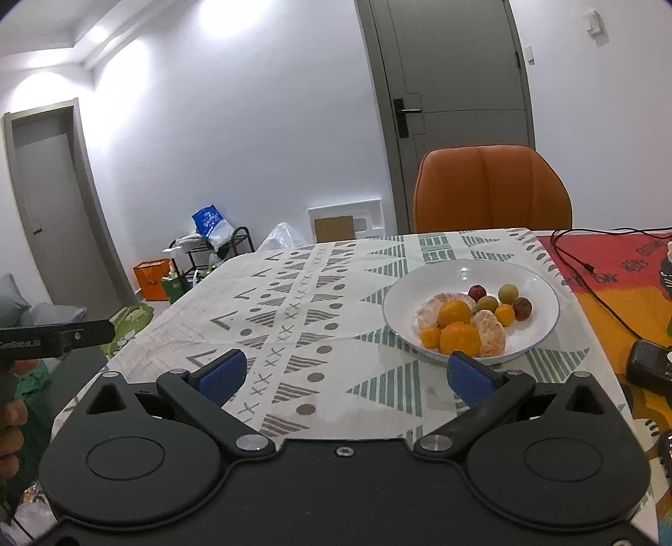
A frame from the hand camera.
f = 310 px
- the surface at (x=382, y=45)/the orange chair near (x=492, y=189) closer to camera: the orange chair near (x=492, y=189)
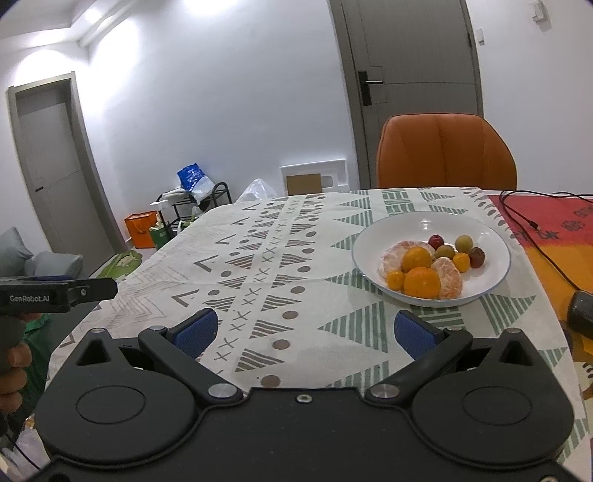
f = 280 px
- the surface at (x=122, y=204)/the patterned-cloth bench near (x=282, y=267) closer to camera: the patterned-cloth bench near (x=282, y=267)
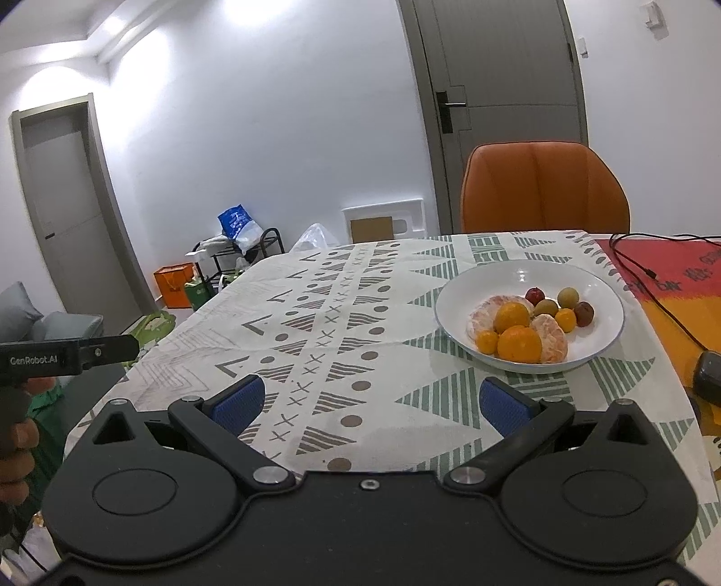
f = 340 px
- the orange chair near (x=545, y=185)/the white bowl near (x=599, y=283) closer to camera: the white bowl
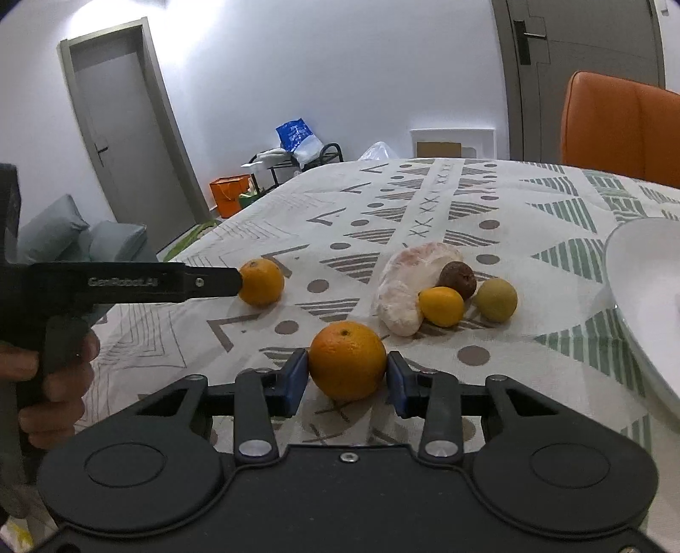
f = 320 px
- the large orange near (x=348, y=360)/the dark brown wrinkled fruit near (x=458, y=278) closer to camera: the large orange
